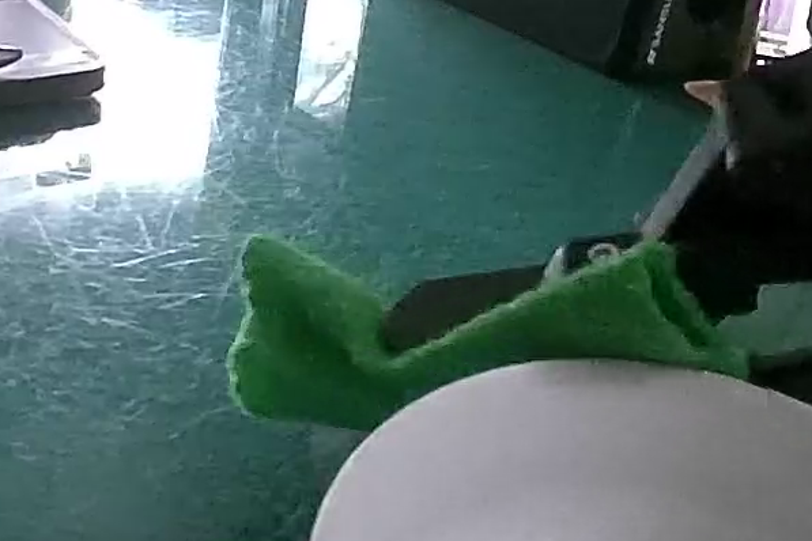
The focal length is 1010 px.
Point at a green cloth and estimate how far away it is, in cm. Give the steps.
Pixel: (308, 358)
Edge pixels: (240, 331), (726, 339)
Apparent size = √((726 - 240)² + (339 - 331)²) = 486 px
Actual size ≈ 8.4 cm
Distance = focal length × actual size / apparent size = 1010 × 8.4 / 486 = 17.5 cm
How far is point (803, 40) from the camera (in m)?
0.531
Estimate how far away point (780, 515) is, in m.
0.155
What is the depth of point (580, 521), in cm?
15.2
